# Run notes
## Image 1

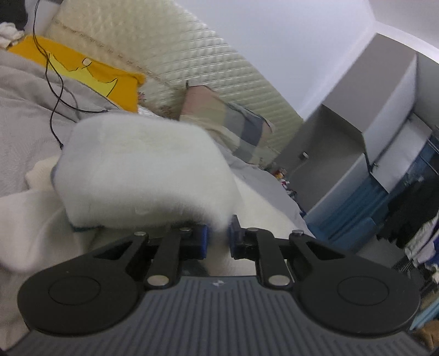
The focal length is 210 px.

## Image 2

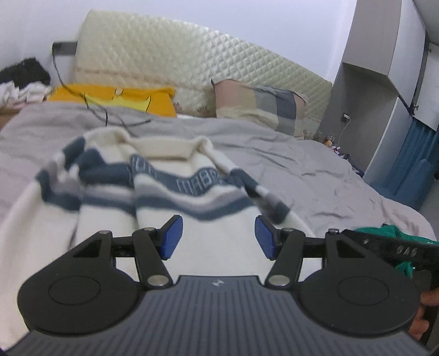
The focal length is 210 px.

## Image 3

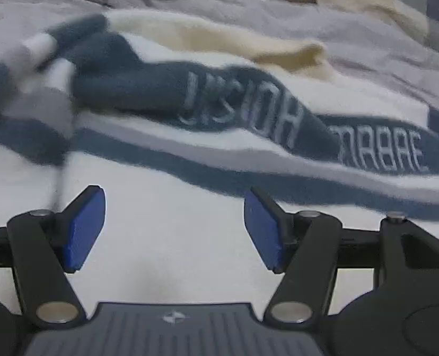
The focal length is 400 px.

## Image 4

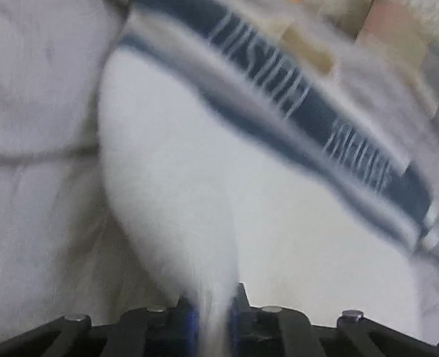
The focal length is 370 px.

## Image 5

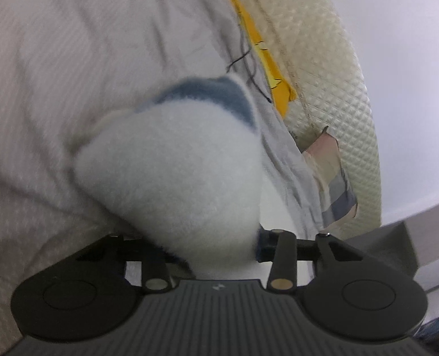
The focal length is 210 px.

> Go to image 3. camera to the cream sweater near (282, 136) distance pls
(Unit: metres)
0.41
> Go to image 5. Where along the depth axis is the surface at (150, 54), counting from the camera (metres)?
0.23
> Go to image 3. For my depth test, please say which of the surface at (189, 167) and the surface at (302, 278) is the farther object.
surface at (189, 167)
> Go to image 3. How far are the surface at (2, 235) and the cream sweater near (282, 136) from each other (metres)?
0.35
